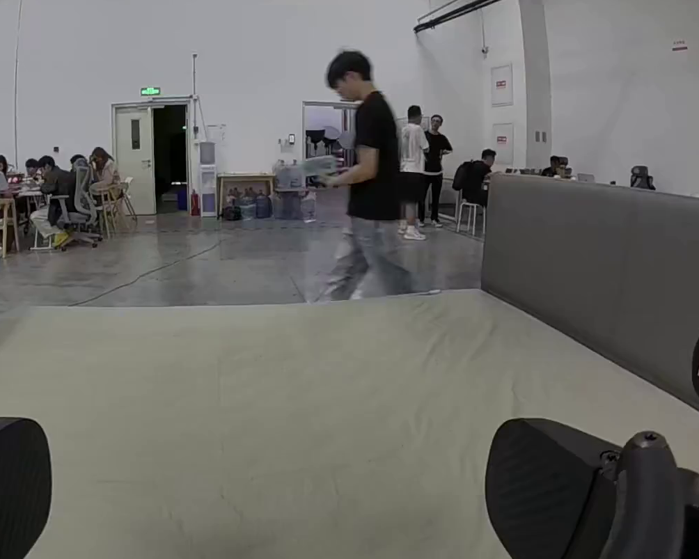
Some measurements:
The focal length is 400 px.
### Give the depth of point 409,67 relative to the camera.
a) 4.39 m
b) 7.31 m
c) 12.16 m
b

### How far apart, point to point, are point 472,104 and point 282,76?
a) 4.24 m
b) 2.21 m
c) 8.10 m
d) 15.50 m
a

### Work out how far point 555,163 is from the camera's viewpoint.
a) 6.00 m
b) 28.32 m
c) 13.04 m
a

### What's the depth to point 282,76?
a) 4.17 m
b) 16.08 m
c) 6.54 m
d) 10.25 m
c

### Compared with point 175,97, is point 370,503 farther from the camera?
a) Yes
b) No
b

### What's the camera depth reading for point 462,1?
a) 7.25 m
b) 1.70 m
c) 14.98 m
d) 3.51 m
a

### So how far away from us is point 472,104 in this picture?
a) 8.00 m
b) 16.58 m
a

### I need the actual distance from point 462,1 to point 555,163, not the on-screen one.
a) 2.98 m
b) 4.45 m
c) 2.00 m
b

